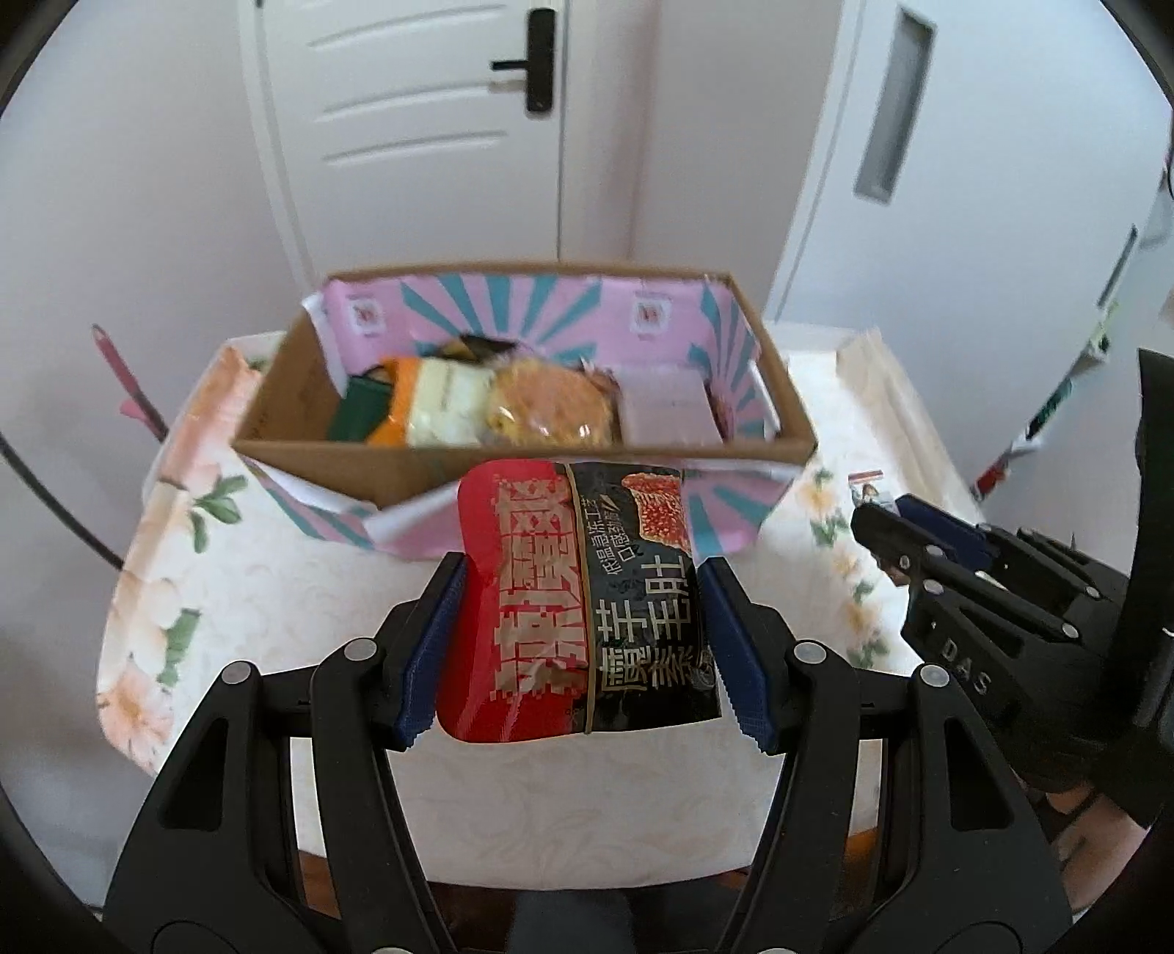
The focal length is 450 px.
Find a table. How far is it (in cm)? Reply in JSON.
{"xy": [257, 588], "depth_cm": 23.6}
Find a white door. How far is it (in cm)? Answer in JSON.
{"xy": [425, 125], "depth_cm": 82.3}
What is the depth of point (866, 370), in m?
0.359
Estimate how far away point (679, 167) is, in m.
0.644
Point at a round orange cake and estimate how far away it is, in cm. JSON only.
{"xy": [550, 409], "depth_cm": 28.0}
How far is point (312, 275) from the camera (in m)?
1.090
